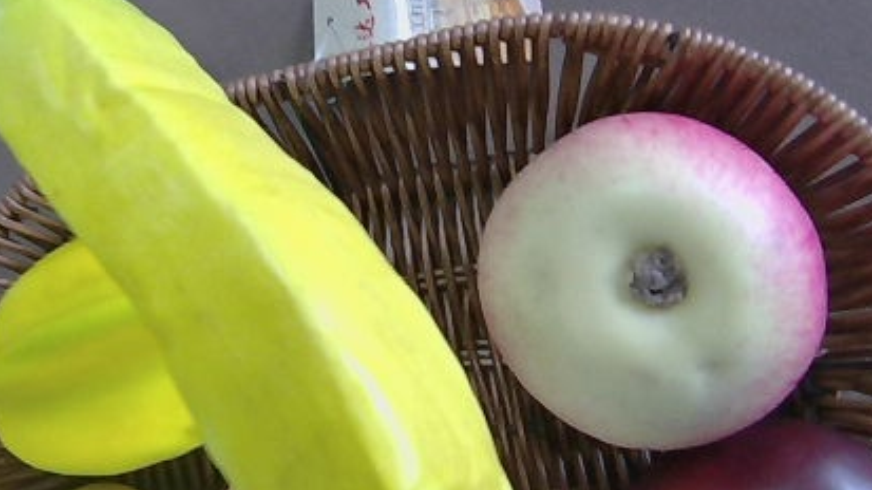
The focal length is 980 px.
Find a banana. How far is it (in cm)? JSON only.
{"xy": [317, 377], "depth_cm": 11.6}
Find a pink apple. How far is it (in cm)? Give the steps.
Position in the image: (651, 277)
Edges: (533, 161), (776, 405)
Apparent size = √((776 - 533)² + (405 - 161)²) = 344 px
Real size ≈ 7.8 cm
Depth = focal length · real size / apparent size = 980 · 7.8 / 344 = 22.2 cm
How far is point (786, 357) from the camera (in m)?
0.218
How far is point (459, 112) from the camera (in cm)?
28.6
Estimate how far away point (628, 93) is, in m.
0.267
